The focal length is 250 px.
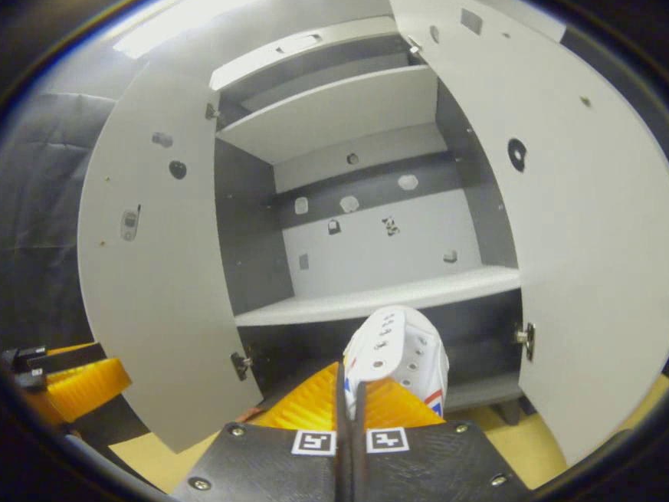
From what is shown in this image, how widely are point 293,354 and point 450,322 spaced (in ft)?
1.25

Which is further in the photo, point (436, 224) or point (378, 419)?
point (436, 224)

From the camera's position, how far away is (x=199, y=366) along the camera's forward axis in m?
0.29

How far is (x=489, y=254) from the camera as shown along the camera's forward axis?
1.438 ft

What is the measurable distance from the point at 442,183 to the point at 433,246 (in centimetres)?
18.0

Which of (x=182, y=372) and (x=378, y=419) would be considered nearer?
(x=378, y=419)

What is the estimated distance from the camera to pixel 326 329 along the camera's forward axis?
59.9 centimetres

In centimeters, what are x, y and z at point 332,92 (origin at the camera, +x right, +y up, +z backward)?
(-0.8, 36.4, -40.0)

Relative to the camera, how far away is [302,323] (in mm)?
614

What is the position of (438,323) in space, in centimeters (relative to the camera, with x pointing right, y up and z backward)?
(23.8, -18.9, -50.4)

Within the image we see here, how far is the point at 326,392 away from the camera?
0.336 ft

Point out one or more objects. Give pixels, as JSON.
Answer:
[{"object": "open shoe cabinet", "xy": [368, 289]}]

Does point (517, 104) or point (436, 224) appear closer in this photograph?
point (517, 104)

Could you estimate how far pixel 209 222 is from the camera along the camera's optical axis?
40.0 centimetres

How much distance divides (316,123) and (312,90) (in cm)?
11.7

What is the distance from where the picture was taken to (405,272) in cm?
57.7

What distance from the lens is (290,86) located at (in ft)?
1.69

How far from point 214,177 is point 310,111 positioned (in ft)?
0.85
